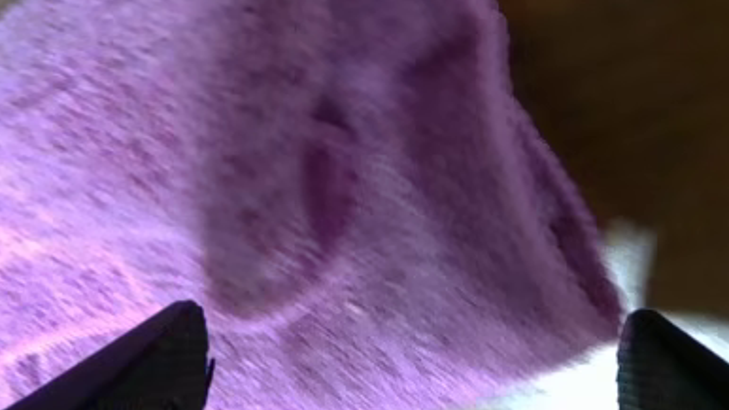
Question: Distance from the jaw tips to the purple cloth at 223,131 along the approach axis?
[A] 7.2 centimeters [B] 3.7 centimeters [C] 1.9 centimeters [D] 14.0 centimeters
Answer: [B]

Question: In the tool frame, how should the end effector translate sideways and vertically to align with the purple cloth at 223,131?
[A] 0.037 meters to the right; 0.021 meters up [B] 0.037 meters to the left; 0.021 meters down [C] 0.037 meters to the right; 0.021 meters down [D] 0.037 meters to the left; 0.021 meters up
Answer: [D]

